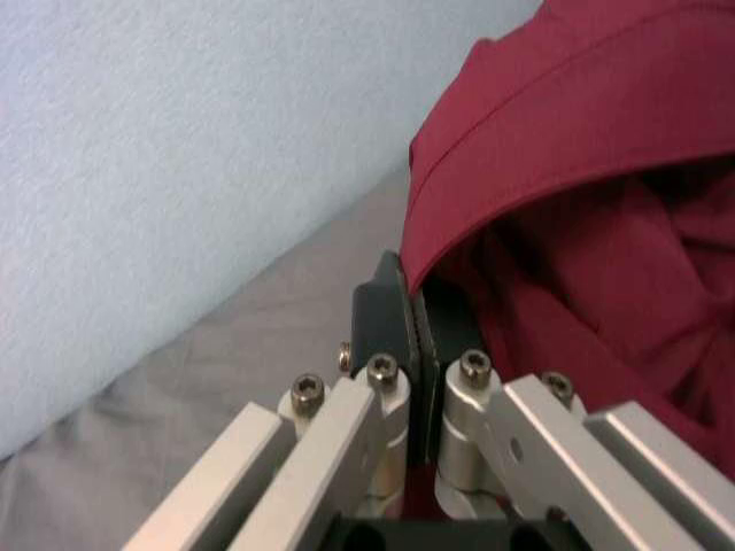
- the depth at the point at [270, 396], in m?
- 0.273 metres
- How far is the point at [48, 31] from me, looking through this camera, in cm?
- 22.9 centimetres
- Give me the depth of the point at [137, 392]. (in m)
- 0.354 metres
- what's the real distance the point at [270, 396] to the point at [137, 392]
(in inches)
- 6.6 inches
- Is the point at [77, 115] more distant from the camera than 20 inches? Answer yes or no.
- no
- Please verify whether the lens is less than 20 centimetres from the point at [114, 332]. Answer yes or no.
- no
